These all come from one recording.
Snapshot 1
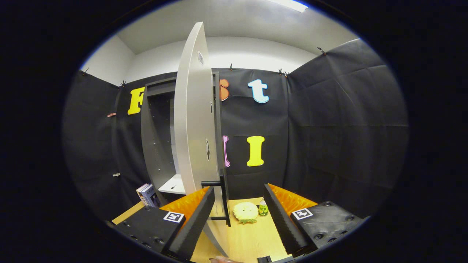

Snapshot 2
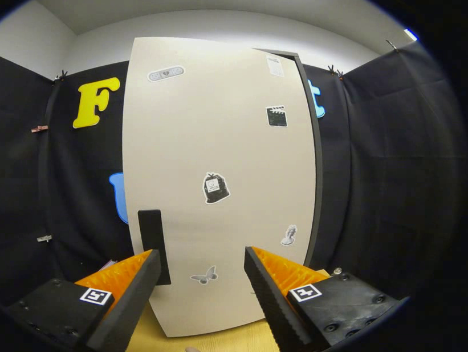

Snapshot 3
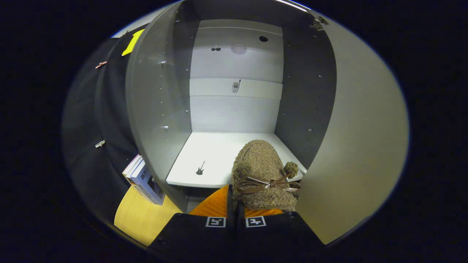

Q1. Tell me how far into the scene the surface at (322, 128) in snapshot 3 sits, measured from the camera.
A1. Looks like 8.7 inches.

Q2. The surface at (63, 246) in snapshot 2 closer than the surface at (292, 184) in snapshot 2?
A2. No

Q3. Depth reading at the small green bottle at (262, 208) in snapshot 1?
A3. That's 23.9 inches.

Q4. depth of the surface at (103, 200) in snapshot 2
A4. Close to 28.2 inches.

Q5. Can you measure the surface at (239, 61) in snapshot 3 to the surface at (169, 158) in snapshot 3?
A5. I'd say 16.2 inches.

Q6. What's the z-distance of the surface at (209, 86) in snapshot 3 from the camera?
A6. That's 15.2 inches.

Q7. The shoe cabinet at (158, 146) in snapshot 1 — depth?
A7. Depth: 22.0 inches.

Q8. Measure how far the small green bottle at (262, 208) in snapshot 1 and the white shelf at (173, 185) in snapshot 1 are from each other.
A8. Around 21.7 inches.

